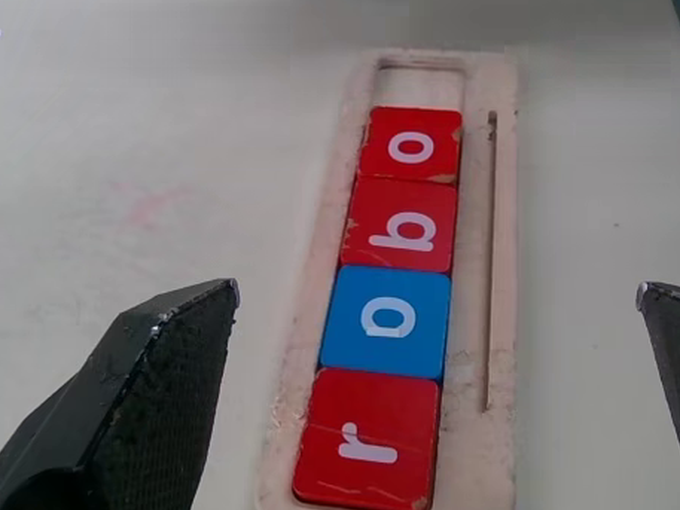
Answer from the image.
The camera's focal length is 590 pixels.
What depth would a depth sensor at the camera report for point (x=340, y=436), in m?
0.137
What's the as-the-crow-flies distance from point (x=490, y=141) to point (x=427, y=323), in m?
0.074
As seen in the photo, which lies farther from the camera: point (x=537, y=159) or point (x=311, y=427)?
point (x=537, y=159)
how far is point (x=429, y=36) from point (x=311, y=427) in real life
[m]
0.161
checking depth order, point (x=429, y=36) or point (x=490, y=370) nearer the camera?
point (x=490, y=370)
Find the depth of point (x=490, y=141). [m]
0.191
